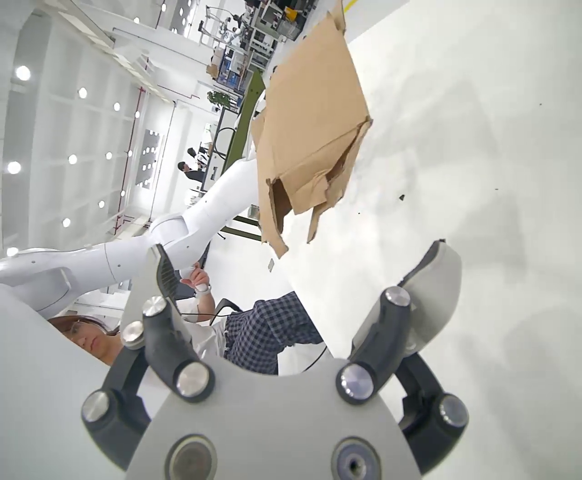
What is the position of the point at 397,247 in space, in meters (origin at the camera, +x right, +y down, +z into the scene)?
(0.143, 0.027, 0.275)

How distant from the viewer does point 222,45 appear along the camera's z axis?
431.7 cm

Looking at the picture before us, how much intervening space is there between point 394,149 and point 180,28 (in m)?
7.09

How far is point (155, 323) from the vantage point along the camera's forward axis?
72 mm

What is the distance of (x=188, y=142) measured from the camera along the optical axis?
5799 mm

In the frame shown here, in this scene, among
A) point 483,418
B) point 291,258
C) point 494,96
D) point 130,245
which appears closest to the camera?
point 483,418

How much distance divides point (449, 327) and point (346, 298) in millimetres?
163

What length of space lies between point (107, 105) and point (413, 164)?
6561mm

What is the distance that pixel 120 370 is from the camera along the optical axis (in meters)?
0.07

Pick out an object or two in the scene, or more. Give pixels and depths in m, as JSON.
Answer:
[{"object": "carton", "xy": [313, 123], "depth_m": 0.151}]

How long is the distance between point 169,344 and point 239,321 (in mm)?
890

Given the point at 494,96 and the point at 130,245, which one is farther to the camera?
the point at 130,245

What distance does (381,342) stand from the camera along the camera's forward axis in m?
0.06

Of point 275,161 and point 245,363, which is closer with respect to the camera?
point 275,161

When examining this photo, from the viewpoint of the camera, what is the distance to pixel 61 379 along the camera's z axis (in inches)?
9.12

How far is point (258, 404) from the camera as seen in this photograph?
5.2 cm

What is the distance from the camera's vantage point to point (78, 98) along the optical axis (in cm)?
383.1

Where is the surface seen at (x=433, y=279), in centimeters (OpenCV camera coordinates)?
(5.4, 1.9, 7.6)
